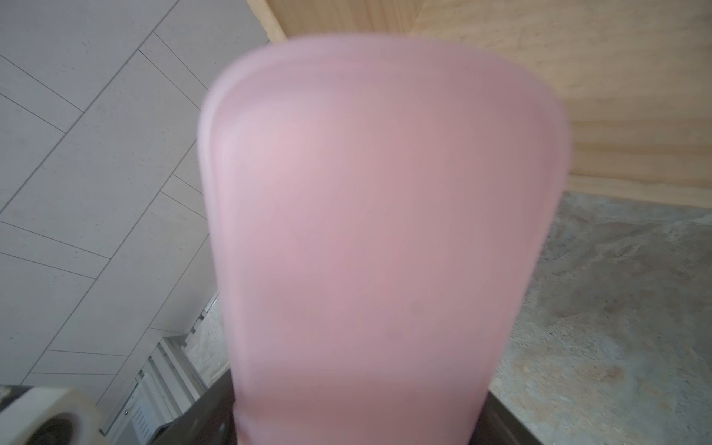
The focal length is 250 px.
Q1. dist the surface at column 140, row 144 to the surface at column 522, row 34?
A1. 539 mm

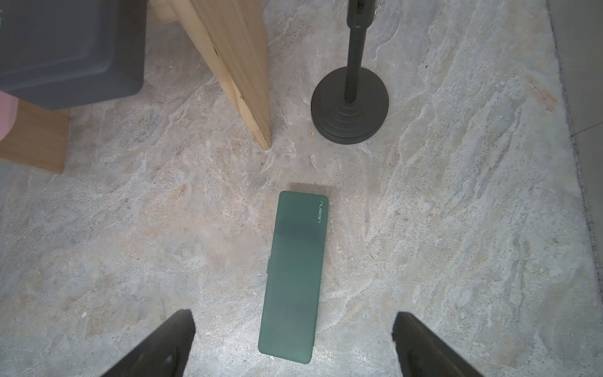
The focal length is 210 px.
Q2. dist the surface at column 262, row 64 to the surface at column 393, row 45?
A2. 208 mm

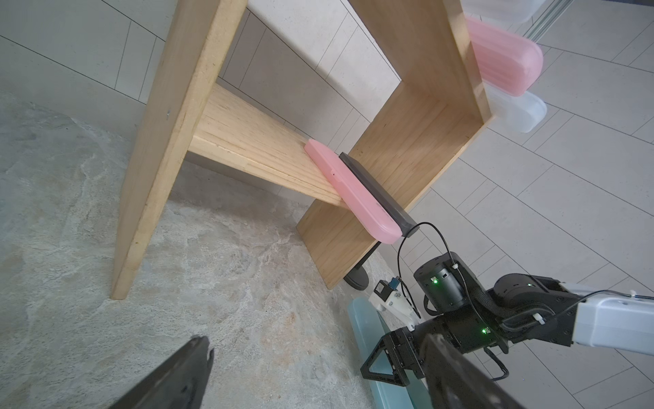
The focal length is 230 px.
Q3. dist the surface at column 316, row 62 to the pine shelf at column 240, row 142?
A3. 411 mm

